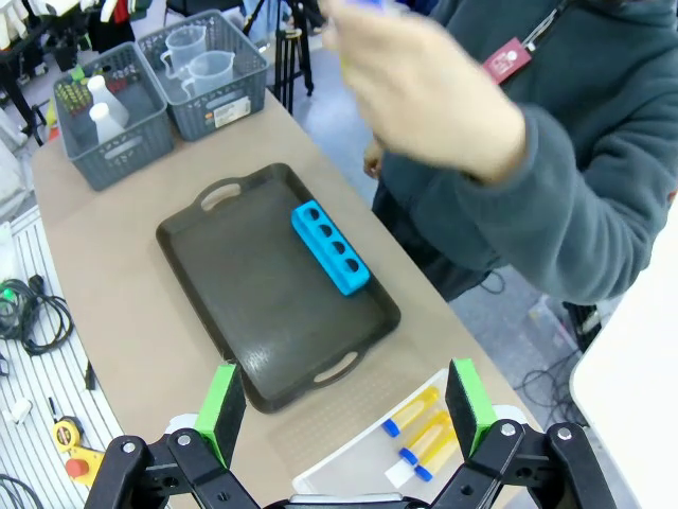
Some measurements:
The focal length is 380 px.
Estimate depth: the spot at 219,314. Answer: 62.6 cm
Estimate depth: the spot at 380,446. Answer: 57.1 cm
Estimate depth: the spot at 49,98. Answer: 185.1 cm
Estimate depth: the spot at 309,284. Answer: 66.5 cm
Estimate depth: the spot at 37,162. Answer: 70.1 cm
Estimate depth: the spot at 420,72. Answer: 20.8 cm
